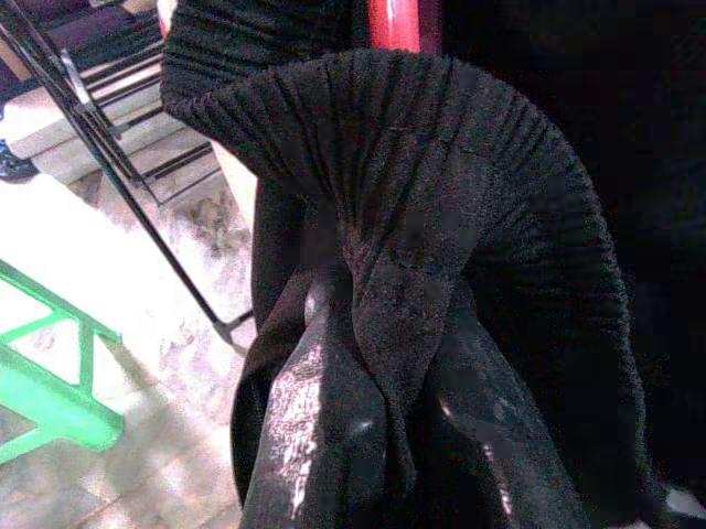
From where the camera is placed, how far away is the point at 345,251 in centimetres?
7.3

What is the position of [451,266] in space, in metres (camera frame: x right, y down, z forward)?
(0.013, 0.000, 0.061)

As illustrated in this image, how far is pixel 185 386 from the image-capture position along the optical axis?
0.929 m

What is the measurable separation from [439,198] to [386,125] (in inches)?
0.49

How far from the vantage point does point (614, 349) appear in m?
0.084

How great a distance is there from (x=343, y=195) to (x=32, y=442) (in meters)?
0.994

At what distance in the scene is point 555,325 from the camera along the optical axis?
0.298 feet

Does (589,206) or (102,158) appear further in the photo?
(102,158)

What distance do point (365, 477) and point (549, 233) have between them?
0.172 feet

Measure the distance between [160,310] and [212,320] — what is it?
0.736ft

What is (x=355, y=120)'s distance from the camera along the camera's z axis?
62mm

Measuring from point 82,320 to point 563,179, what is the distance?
1089mm

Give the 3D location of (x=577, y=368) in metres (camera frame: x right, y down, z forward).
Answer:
(0.045, 0.021, 0.091)

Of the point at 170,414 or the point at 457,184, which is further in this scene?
the point at 170,414

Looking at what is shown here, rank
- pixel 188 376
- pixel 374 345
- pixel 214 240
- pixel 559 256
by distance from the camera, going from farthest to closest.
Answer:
pixel 214 240, pixel 188 376, pixel 559 256, pixel 374 345

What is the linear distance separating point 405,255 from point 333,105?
0.076 feet

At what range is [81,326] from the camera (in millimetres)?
943

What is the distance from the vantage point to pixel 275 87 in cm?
6.2

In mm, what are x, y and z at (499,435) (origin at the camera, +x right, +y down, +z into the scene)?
(17, 20, 53)

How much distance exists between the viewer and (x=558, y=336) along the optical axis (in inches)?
3.59

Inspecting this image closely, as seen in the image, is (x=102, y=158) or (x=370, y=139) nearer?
(x=370, y=139)

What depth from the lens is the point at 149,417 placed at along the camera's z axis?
90.2cm

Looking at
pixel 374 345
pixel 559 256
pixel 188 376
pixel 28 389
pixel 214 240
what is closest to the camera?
pixel 374 345
